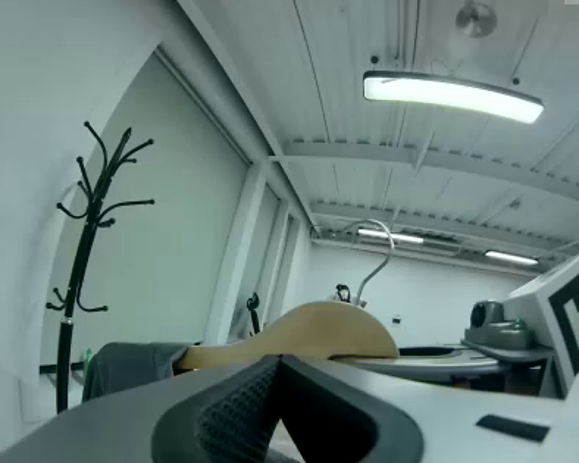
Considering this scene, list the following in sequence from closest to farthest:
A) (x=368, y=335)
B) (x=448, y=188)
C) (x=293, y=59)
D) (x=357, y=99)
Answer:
(x=368, y=335), (x=293, y=59), (x=357, y=99), (x=448, y=188)

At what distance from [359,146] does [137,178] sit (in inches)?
80.93

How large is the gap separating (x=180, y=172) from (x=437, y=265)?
4621mm

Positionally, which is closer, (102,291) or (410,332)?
(102,291)

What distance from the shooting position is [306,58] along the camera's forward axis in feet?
4.709

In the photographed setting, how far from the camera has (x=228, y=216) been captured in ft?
7.317

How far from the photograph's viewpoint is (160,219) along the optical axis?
1.428 metres

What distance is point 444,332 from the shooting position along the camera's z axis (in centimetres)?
362.5

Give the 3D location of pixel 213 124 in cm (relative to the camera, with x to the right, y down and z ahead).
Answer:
(-64.6, -94.7, 179.5)

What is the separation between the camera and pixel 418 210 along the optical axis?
331.0 cm

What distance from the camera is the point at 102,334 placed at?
101.9 centimetres

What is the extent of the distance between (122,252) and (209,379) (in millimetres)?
1474

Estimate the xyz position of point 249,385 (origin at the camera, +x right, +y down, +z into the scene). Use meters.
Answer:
(-0.016, 0.061, 0.075)

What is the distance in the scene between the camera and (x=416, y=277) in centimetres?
401.4

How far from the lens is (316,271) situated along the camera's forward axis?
4.325 meters

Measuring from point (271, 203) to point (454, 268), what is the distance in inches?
151.04

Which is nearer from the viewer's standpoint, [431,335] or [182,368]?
[182,368]
